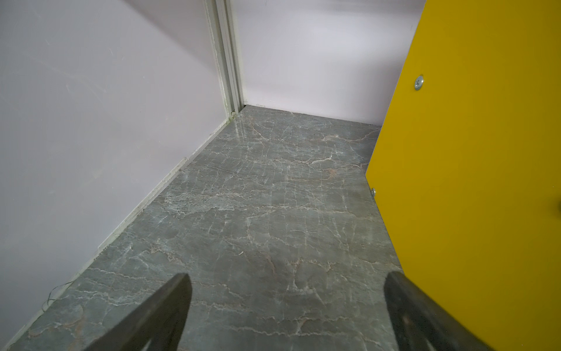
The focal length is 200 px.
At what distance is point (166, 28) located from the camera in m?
0.294

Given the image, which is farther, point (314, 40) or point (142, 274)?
point (314, 40)

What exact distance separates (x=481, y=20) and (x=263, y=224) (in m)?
0.234

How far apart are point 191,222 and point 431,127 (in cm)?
26.2

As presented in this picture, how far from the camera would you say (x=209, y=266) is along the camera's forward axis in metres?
0.203

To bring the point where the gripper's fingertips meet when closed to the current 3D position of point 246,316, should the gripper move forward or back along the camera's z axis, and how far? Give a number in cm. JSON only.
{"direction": "forward", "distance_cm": 7.8}

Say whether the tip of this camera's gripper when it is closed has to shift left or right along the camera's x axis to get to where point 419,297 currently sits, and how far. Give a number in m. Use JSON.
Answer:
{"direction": "right", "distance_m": 0.052}

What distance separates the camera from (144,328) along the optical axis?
2.58 inches

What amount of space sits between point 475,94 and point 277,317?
0.211 meters

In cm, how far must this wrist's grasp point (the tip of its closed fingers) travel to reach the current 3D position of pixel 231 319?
11.2

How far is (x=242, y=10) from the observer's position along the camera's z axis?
1.239 feet

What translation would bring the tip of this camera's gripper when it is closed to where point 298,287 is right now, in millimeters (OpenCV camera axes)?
(14, 52, 93)

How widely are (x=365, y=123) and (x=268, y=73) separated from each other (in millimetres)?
231

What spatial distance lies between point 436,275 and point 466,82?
0.131 metres

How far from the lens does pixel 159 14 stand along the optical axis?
0.925 ft

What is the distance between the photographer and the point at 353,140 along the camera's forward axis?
1.166 ft

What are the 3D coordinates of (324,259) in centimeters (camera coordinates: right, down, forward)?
(4.3, 8.4, 20.7)

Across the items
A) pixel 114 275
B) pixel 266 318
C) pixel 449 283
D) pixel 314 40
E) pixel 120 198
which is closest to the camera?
pixel 449 283

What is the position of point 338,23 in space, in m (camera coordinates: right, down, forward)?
(0.096, -0.246, 0.347)

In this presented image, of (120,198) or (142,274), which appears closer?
(142,274)

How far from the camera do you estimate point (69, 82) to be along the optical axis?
8.01 inches

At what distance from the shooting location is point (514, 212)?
10.0 cm

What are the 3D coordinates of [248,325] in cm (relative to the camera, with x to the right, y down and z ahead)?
(-3.0, 12.2, 16.8)

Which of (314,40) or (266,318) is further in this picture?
(314,40)

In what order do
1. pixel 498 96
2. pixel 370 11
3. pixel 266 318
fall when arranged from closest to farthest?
pixel 498 96 → pixel 266 318 → pixel 370 11

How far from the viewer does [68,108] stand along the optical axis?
8.08 inches

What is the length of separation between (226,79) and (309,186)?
0.307m
